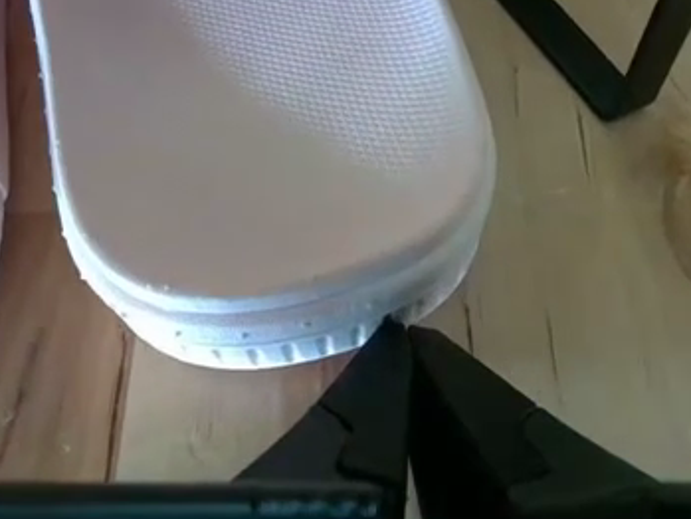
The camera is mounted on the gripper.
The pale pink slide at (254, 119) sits 13 cm from the camera.
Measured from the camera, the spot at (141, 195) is 12 cm away.
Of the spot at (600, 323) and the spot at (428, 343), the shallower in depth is the spot at (428, 343).
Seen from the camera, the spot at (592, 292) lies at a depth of 12 cm.
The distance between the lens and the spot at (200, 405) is 12 cm.
